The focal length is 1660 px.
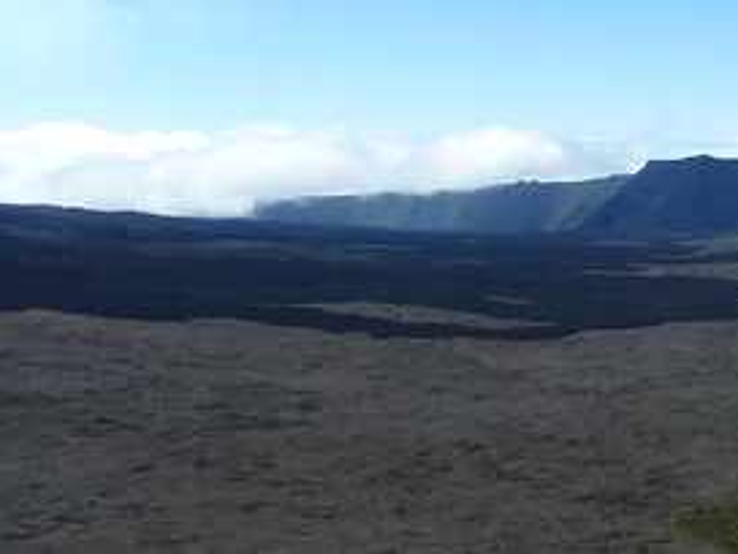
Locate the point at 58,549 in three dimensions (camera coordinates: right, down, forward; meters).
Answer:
(-5.20, 4.56, 27.46)

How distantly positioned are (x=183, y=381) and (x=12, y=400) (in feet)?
20.5

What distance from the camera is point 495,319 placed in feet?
239

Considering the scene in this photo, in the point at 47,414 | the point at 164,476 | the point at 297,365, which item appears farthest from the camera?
the point at 297,365

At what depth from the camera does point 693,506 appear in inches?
1250

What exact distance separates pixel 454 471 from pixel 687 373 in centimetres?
1969

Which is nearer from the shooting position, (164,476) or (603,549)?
(603,549)

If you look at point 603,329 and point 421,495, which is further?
point 603,329

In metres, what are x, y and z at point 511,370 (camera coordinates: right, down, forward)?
(4.57, 3.03, 54.06)

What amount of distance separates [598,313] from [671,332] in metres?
10.2

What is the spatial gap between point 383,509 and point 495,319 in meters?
42.1

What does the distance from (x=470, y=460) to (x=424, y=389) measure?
481 inches

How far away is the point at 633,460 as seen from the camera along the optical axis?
121ft

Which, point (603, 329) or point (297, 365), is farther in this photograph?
point (603, 329)

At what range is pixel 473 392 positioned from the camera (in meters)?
48.5

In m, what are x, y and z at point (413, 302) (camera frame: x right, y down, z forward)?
(2.10, 1.24, 80.05)

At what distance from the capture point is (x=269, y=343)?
5949 centimetres

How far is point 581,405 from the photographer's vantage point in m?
45.8

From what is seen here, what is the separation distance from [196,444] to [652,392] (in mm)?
15835

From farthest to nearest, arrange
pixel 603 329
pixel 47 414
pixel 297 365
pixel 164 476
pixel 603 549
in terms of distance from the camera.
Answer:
pixel 603 329
pixel 297 365
pixel 47 414
pixel 164 476
pixel 603 549

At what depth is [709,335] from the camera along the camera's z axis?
65864 millimetres

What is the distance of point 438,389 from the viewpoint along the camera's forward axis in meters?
48.9

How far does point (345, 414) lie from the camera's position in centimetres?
4358
